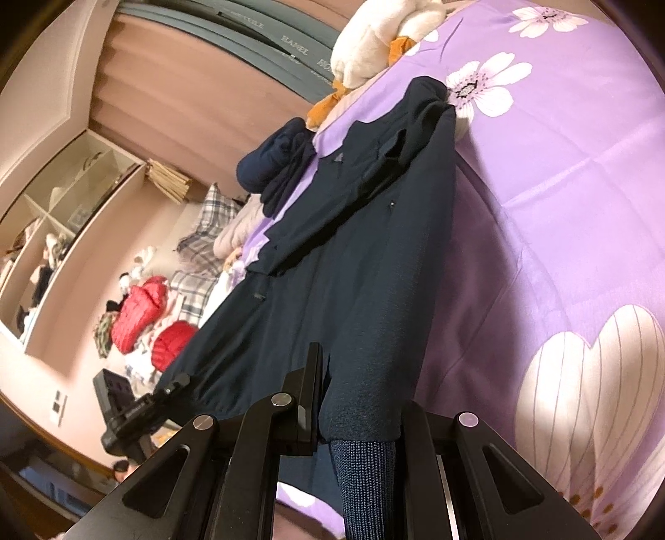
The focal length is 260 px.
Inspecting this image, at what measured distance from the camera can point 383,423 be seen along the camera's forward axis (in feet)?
0.22

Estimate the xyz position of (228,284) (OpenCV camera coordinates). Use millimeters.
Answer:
(-381, 4, 882)

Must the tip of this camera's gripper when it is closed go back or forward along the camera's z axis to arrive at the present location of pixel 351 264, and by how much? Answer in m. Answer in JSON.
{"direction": "forward", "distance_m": 0.159}

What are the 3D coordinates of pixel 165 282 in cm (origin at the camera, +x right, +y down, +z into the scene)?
(-87.9, -0.7, 113.7)

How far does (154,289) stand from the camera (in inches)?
39.76

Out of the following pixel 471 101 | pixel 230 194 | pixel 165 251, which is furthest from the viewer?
pixel 230 194

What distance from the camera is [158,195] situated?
1611 millimetres

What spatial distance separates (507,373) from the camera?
109 mm

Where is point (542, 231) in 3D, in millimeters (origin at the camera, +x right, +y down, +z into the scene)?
(138, -34, 123)

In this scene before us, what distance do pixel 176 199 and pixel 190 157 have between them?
13.98 inches

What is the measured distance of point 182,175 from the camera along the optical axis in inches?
58.26

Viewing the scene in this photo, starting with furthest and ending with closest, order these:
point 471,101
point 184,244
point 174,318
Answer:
point 184,244, point 174,318, point 471,101

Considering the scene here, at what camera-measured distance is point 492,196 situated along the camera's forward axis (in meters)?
0.17

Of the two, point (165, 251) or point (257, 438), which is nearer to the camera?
point (257, 438)

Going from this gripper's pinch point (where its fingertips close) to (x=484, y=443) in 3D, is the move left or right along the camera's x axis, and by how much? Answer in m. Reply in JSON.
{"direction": "right", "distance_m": 0.043}

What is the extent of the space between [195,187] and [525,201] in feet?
6.98

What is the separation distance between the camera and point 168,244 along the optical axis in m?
1.45

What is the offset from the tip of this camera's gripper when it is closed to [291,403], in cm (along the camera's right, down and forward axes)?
(-1.5, 0.3, -5.2)

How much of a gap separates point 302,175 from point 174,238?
1.21 meters

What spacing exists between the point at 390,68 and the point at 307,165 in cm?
40.7

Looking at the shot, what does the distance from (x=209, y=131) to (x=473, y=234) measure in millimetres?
1788

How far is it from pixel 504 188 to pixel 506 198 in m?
0.01

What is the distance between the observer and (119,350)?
920mm

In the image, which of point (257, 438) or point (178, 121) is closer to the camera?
point (257, 438)

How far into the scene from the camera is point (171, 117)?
47.12 inches

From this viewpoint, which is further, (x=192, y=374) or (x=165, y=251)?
(x=165, y=251)

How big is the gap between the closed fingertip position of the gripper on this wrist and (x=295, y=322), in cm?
19.9
